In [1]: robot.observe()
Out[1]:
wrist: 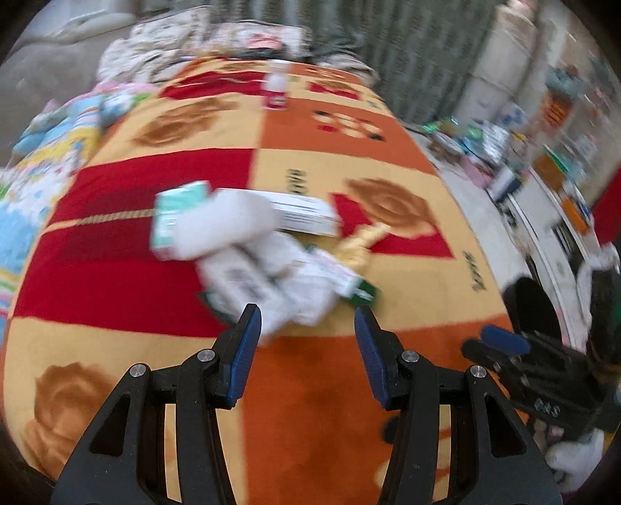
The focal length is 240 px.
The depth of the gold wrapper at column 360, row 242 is 9 in.
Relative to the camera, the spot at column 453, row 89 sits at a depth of 62 in.
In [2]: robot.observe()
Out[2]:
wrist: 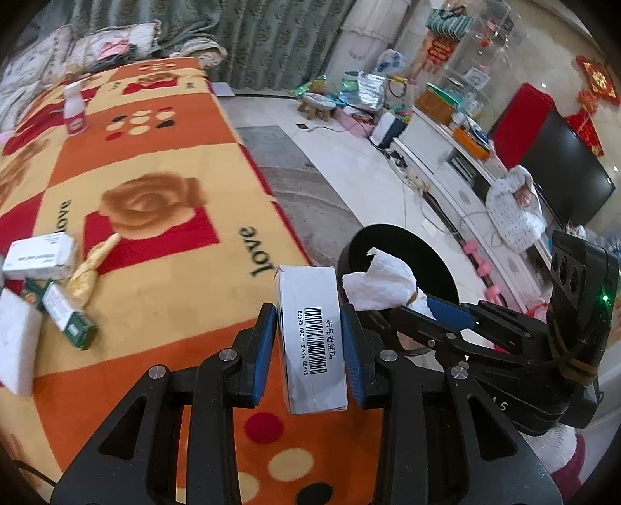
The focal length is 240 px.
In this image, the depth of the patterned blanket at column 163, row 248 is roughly 8 in.
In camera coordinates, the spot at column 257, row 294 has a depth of 8 in.
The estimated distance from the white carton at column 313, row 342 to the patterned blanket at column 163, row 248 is 7 in.
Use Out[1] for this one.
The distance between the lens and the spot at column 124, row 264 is 7 in.
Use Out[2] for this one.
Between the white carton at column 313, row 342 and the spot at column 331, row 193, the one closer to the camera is the white carton at column 313, row 342.
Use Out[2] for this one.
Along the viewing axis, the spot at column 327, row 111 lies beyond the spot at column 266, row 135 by 13 in.
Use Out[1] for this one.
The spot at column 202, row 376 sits 3 in from the camera.
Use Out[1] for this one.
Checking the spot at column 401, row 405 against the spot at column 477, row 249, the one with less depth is the spot at column 401, row 405.
